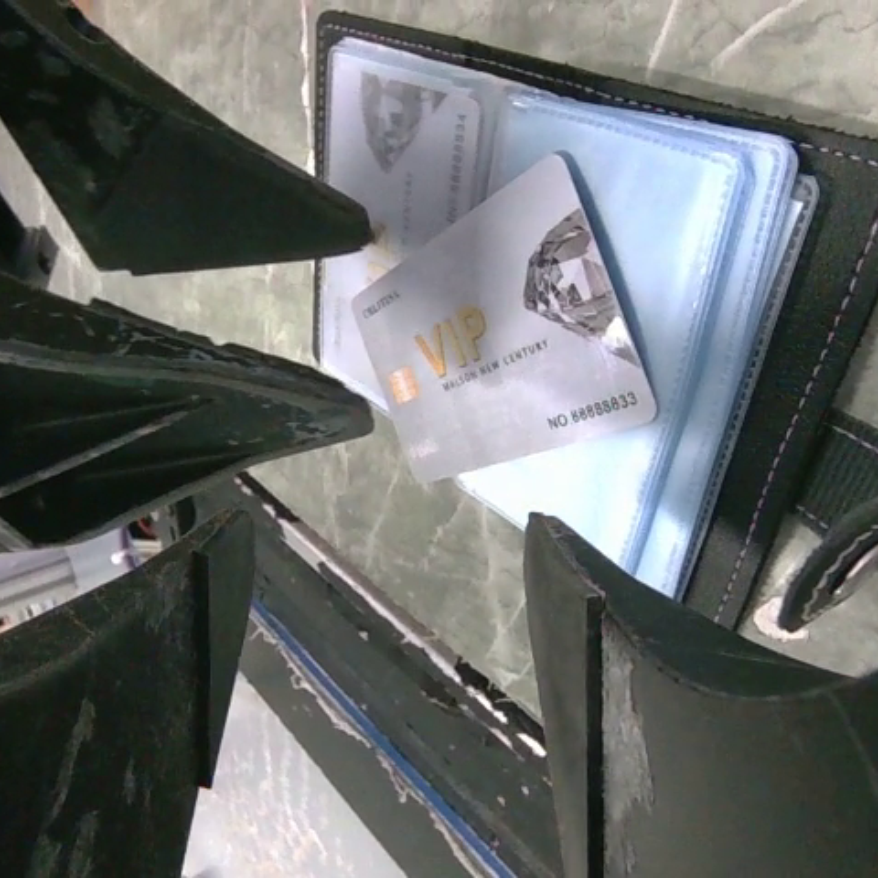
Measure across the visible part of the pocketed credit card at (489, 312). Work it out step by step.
True span ≈ 5.4 cm
Endpoints: (457, 223), (539, 450)
Span in the image = √((539 - 457)² + (450 - 223)²) = 241 px
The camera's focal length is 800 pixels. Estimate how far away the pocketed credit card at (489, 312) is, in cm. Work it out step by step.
Distance from the camera = focal length × true span / span in the image = 800 × 5.4 / 241 = 17.9 cm
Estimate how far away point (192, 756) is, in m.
0.109
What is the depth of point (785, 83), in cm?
12.5
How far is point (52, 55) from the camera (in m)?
0.165
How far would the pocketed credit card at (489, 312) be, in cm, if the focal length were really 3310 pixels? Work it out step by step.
Distance from the camera = focal length × true span / span in the image = 3310 × 5.4 / 241 = 74.2 cm
